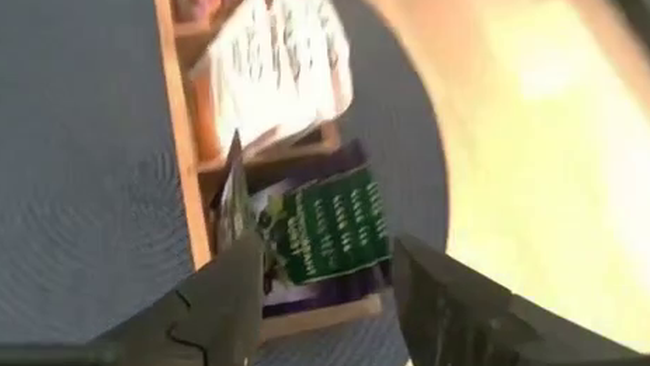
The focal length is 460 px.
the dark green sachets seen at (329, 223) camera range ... 197 mm
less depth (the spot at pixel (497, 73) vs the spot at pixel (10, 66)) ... the spot at pixel (10, 66)
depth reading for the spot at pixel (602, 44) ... 327 mm
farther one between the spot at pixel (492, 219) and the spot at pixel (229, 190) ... the spot at pixel (492, 219)
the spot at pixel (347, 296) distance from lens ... 195 mm
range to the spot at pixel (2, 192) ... 242 mm
